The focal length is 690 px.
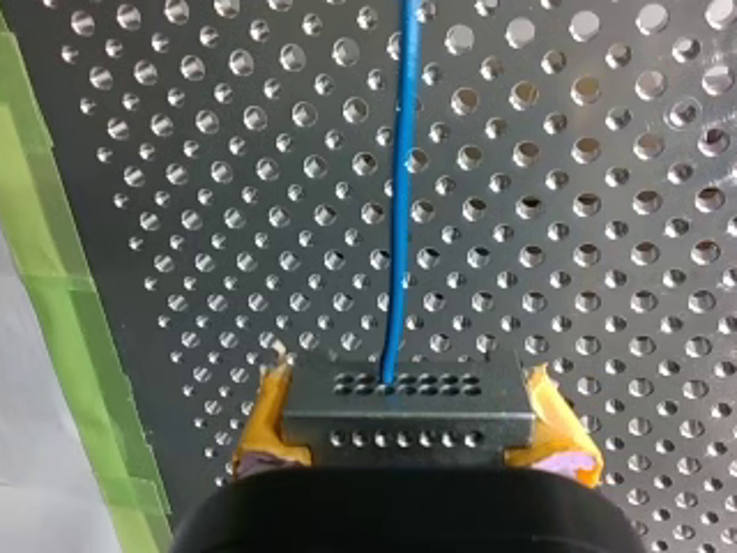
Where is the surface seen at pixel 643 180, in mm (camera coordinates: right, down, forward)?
(95, -33, 237)

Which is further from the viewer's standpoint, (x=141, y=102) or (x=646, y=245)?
(x=141, y=102)

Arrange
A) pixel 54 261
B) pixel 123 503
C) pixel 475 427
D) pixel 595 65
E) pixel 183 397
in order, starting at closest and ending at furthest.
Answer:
pixel 475 427
pixel 595 65
pixel 54 261
pixel 183 397
pixel 123 503

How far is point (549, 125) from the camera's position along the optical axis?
0.239 m

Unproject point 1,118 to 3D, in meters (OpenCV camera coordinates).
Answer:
(-0.152, -0.065, 0.297)

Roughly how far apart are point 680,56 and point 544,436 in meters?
0.158

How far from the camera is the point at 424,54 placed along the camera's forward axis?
237 millimetres

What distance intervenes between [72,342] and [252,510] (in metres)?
0.302

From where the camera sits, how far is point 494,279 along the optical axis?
27.1 centimetres

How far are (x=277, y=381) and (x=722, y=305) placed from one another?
0.630 ft

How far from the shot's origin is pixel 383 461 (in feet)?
0.370

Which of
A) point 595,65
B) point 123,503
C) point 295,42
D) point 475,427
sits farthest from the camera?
point 123,503

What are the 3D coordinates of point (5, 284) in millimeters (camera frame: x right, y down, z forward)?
(-177, 4, 347)

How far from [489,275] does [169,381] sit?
173 millimetres

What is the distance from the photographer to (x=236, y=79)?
260 millimetres

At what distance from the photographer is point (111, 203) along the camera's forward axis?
303 millimetres

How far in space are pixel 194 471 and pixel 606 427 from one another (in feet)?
0.712

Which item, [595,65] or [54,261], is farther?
[54,261]

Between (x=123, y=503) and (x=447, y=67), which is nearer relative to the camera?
(x=447, y=67)

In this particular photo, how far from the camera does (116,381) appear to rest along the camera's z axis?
357mm

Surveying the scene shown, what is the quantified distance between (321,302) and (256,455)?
18.8cm

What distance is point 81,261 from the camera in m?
0.323

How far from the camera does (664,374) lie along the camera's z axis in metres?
0.271
